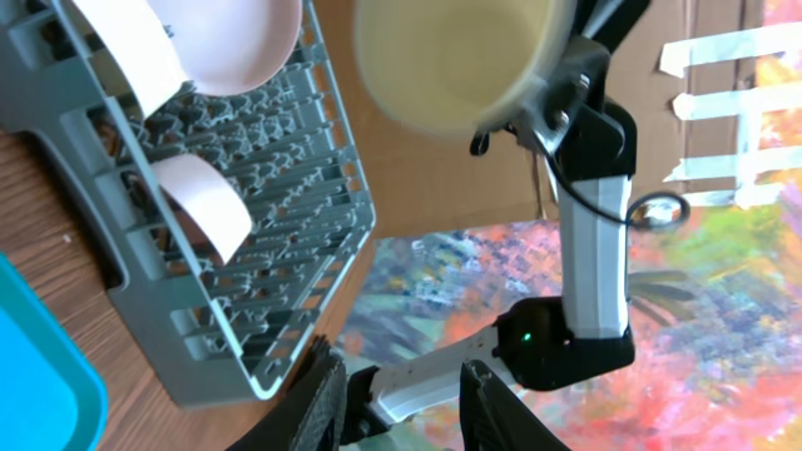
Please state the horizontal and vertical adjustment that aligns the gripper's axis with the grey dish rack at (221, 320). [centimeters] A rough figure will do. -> Left: 17 centimeters and down: 18 centimeters.
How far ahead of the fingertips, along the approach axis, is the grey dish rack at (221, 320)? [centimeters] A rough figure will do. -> 24 centimeters.
